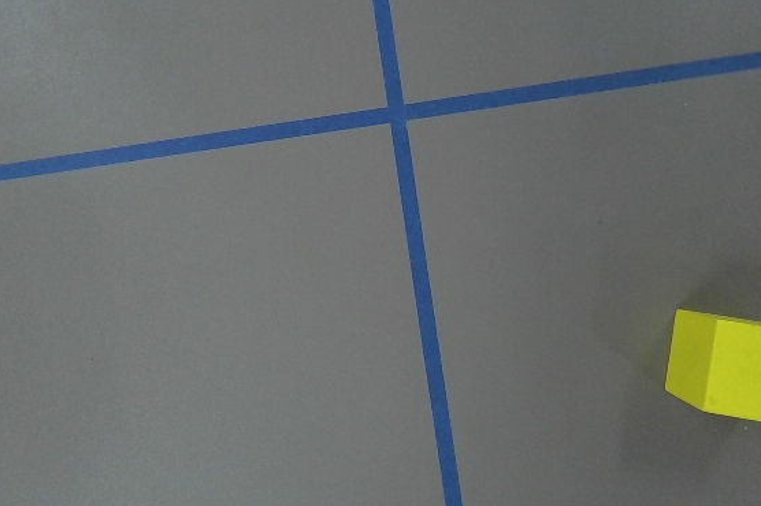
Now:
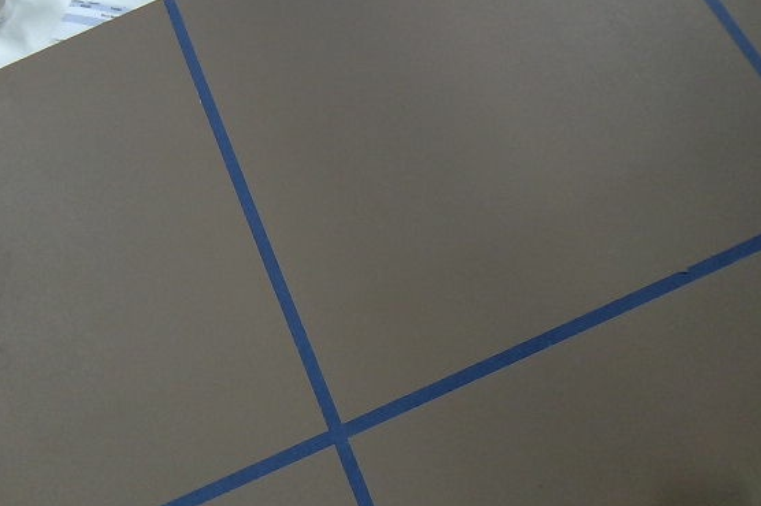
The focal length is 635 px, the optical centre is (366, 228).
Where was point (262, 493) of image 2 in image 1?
[299, 152]
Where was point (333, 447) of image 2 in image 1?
[388, 125]
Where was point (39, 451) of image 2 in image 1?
[55, 45]
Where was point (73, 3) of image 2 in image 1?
out of view
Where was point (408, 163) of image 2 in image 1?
out of view
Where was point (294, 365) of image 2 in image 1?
[366, 27]
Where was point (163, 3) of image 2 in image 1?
out of view
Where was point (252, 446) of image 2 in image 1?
[299, 101]
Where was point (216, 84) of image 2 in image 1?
out of view
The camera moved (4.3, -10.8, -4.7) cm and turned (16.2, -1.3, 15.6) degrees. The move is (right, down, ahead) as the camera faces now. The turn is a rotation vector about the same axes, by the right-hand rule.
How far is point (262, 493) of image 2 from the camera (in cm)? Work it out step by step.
Same point in image 1: (299, 152)
Lens distortion: small
Corrected for the turn = (299, 152) rotated by (-16.2, 1.3, -15.6) degrees = (319, 350)
Parallax in y = 350 - 493 = -143 px
Pixels from centre = 350 - 228 = 122 px
Depth = (focal length * move down - pixels from centre * move ahead) / parallax = (635 * (-10.8) - 122 * (-4.7)) / (-143) = (-6858 - (-573.4)) / (-143) = -6284.6 / (-143) = 43.9 cm
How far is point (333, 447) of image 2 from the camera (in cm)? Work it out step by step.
Same point in image 1: (388, 125)
Lens distortion: small
Corrected for the turn = (388, 125) rotated by (-16.2, 1.3, -15.6) degrees = (398, 300)
Parallax in y = 300 - 447 = -147 px
Pixels from centre = 300 - 228 = 72 px
Depth = (focal length * move down - pixels from centre * move ahead) / parallax = (635 * (-10.8) - 72 * (-4.7)) / (-147) = (-6858 - (-338.4)) / (-147) = -6519.6 / (-147) = 44.4 cm
